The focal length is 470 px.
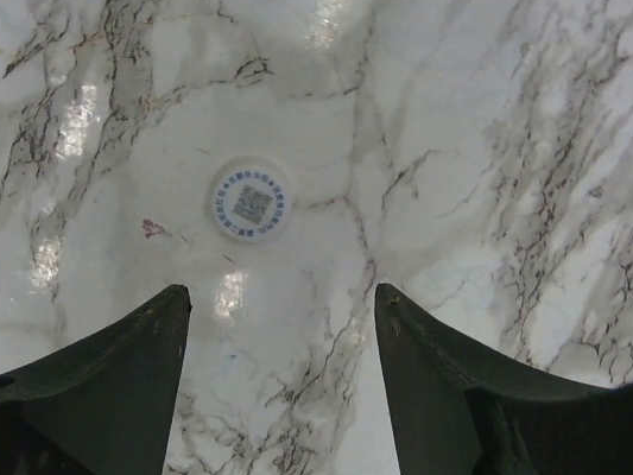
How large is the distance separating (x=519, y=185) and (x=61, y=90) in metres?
0.177

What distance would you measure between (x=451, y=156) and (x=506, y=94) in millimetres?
31

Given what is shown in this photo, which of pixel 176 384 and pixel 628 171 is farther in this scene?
pixel 628 171

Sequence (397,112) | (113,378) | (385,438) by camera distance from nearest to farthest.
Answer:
1. (113,378)
2. (397,112)
3. (385,438)

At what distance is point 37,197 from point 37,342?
6.0cm

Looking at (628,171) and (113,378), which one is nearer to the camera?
(113,378)

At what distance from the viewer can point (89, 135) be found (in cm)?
15.9

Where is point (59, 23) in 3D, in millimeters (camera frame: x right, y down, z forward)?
(-84, -70, 147)

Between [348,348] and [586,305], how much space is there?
113 millimetres

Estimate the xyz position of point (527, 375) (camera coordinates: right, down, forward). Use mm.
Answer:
(34, 22, 77)

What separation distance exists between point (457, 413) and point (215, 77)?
134 millimetres

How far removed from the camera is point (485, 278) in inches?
8.09

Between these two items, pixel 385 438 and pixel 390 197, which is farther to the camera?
pixel 385 438

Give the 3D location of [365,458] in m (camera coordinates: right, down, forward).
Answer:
(0.024, 0.108, 0.228)

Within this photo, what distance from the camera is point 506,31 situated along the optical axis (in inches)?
6.79

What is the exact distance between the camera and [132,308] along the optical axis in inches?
7.19

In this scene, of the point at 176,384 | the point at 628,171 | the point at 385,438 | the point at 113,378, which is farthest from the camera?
the point at 385,438

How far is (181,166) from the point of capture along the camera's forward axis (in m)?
0.168

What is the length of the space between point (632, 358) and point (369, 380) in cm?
13.4

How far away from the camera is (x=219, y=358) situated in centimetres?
19.6

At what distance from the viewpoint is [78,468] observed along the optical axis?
0.075 meters

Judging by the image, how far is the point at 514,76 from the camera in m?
0.178

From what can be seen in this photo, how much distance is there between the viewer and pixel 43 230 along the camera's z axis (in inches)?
6.58
